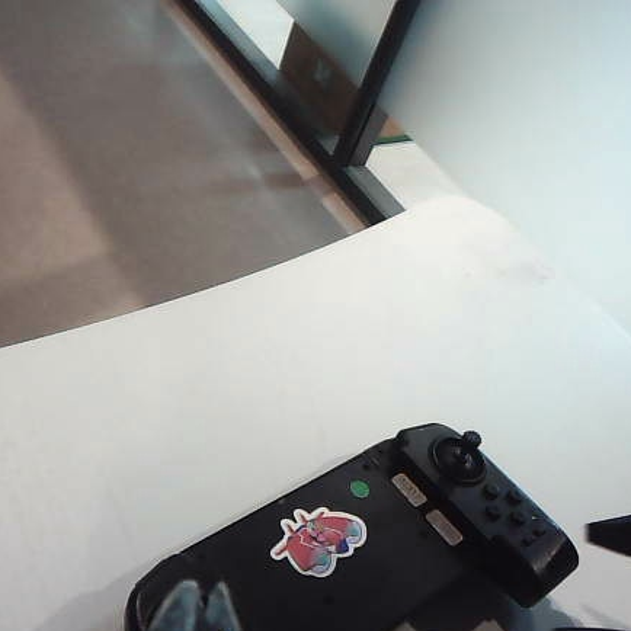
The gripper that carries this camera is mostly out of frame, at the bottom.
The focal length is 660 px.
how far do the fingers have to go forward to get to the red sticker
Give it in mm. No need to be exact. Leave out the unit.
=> 172
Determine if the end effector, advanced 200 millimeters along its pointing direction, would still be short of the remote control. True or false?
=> false
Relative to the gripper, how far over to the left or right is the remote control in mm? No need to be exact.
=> right by 39
